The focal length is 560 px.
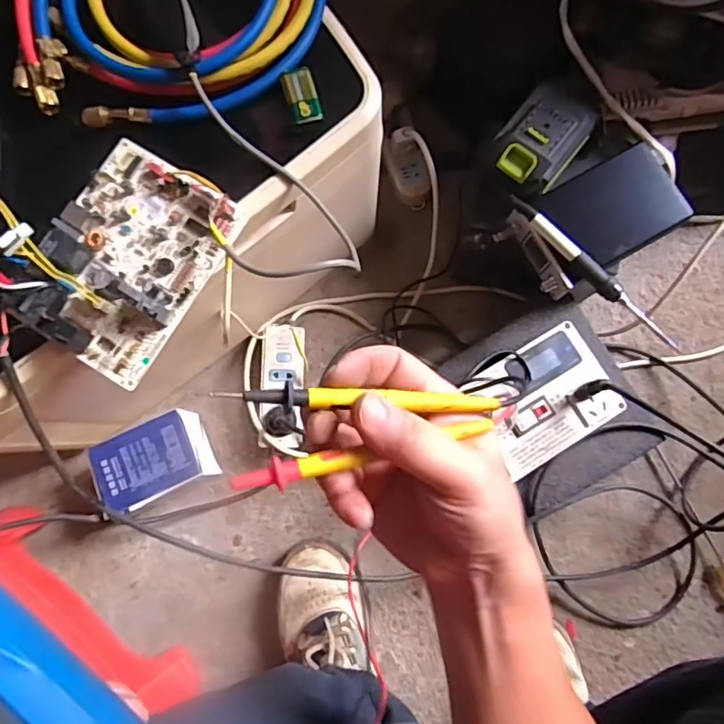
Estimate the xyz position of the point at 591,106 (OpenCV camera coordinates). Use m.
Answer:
(0.244, -0.271, 0.592)

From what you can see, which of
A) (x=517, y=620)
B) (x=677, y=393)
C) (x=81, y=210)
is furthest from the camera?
(x=677, y=393)

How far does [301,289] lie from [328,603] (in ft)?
1.276

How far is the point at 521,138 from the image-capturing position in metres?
0.573

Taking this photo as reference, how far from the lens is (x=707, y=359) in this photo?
710 mm

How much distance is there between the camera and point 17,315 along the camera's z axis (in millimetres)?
420

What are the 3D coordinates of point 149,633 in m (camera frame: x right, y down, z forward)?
(-0.263, 0.336, 0.689)

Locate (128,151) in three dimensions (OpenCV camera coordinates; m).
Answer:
(-0.188, -0.169, 0.449)

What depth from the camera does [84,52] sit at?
17.73 inches

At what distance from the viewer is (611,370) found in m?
0.638

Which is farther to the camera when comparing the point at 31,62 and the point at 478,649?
the point at 31,62

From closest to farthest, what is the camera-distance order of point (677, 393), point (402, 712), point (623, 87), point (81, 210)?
point (81, 210), point (402, 712), point (623, 87), point (677, 393)

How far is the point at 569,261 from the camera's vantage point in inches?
22.08

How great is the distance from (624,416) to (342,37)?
507 mm

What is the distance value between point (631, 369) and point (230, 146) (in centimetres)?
55.2

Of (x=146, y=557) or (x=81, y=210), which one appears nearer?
(x=81, y=210)

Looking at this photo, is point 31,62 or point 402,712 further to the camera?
point 402,712

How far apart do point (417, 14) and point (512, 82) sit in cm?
28.3

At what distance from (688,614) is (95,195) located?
773 mm

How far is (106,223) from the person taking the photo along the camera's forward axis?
43.9 cm

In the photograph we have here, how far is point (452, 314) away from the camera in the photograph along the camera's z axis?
2.435 ft

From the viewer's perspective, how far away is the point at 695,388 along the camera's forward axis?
2.252 feet

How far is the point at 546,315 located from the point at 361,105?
0.348 meters
